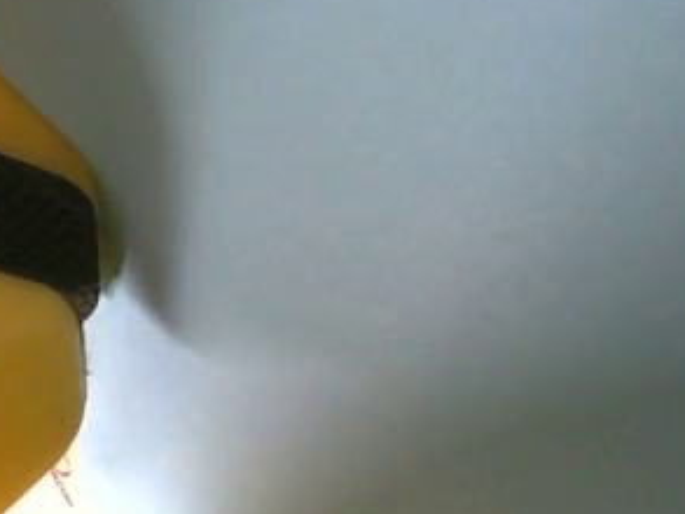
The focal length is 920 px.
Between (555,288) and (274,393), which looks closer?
(555,288)

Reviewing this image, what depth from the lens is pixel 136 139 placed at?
7.3 cm

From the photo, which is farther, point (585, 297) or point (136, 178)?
point (136, 178)

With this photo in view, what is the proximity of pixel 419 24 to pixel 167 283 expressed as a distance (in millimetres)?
35

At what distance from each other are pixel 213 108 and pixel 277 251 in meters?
0.011

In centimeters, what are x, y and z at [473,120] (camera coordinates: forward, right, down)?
(5.2, 0.7, -0.7)

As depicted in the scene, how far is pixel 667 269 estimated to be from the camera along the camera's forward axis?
47mm

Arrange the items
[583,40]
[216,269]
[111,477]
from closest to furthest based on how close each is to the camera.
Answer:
[583,40], [216,269], [111,477]

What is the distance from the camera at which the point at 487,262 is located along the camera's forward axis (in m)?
0.054

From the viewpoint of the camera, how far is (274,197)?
6.4 cm

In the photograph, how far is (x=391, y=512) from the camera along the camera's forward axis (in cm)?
6.7

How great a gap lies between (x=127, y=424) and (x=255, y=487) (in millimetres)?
19

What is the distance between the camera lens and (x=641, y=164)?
47mm

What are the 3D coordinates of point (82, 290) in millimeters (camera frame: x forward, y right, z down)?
(79, -23, 3)

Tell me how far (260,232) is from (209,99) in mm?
10

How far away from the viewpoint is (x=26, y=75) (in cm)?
8.0

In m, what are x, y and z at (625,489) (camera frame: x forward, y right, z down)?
(0.053, 0.016, 0.013)

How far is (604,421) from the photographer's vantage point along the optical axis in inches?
2.07

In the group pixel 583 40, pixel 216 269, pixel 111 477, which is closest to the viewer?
pixel 583 40

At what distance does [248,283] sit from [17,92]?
0.031 m

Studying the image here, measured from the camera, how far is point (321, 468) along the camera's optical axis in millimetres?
71
